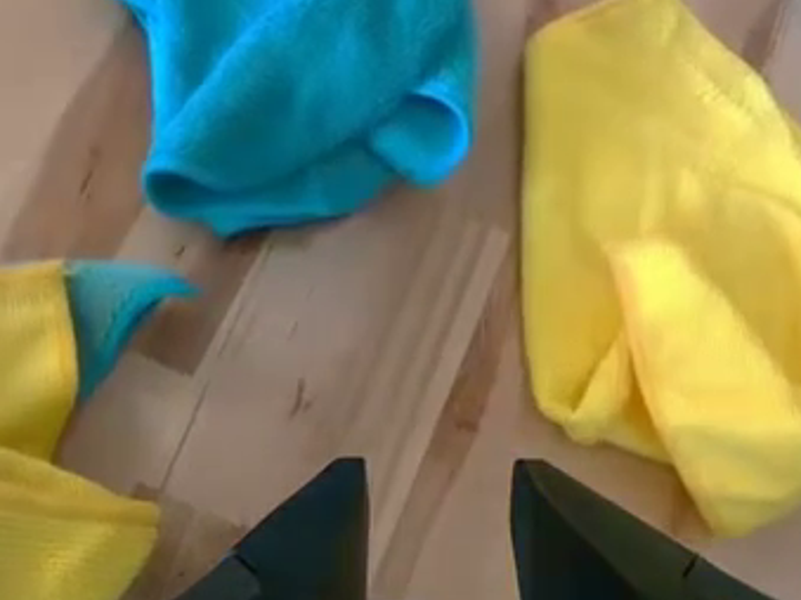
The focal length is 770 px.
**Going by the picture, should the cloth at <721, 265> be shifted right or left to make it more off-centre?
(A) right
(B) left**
A

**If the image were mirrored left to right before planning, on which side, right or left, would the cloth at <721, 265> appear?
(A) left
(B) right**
A

